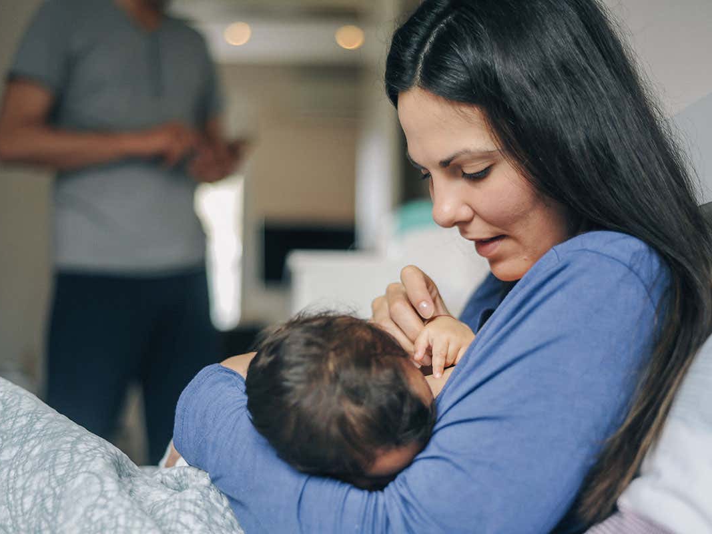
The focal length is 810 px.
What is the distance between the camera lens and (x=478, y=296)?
118cm

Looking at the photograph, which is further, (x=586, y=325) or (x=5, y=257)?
(x=5, y=257)

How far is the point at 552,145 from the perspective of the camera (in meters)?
0.81

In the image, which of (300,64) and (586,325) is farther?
(300,64)

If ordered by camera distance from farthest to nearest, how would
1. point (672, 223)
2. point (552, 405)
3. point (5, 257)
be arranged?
point (5, 257), point (672, 223), point (552, 405)

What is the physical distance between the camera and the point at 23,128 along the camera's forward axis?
1.67 m

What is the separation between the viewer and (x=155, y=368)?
5.78ft

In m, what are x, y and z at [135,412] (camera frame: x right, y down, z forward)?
(-1.07, 0.71, 3.87)

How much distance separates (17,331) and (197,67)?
2022 millimetres

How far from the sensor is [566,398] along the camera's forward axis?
0.66 meters

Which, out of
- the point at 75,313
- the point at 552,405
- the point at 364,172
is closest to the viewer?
the point at 552,405

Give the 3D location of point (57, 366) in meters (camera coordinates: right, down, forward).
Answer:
(-0.61, 0.20, 1.63)

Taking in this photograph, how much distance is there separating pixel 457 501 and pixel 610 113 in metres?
0.42

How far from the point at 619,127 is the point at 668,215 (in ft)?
0.33

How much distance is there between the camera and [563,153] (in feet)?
2.66

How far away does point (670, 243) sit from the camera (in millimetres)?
773

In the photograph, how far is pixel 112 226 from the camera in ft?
5.59

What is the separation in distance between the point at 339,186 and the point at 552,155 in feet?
22.2

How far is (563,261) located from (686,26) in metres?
0.54

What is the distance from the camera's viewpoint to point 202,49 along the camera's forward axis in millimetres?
1952

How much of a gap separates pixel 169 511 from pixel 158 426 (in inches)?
43.0

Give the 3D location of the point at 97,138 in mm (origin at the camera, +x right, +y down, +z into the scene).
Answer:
(-544, -271, 1685)

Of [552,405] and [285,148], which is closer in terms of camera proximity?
[552,405]
